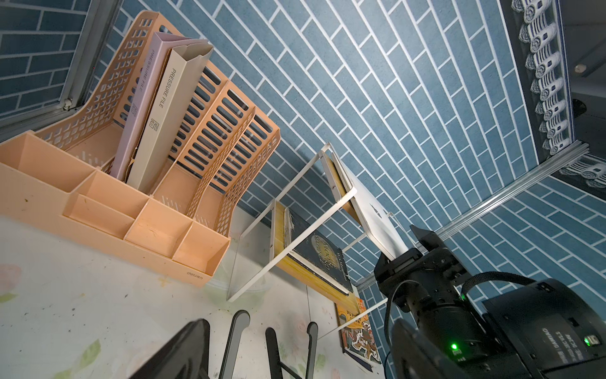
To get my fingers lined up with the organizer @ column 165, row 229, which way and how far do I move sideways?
left by 254 mm
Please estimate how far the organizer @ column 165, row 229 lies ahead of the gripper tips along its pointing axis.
281 mm
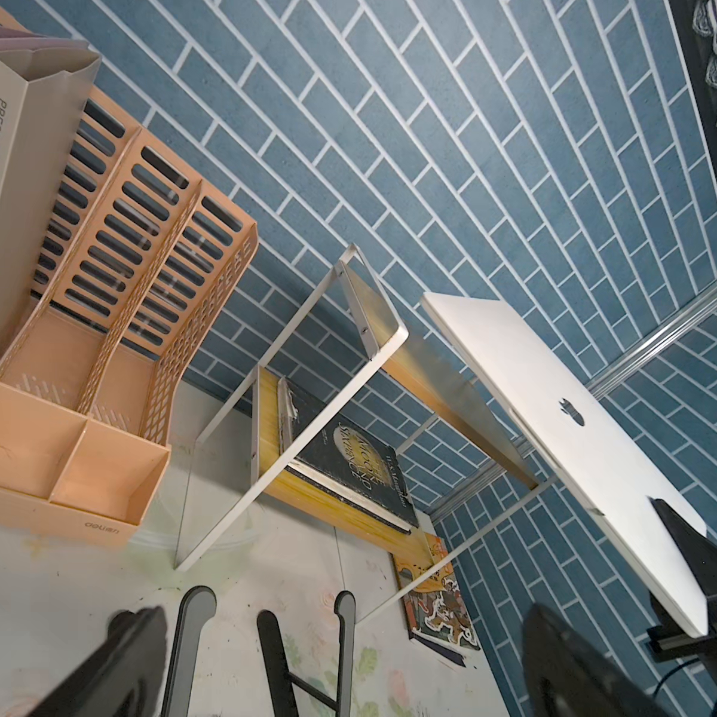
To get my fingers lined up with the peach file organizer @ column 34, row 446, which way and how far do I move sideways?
left by 293 mm
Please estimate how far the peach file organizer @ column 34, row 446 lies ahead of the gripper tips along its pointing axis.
252 mm
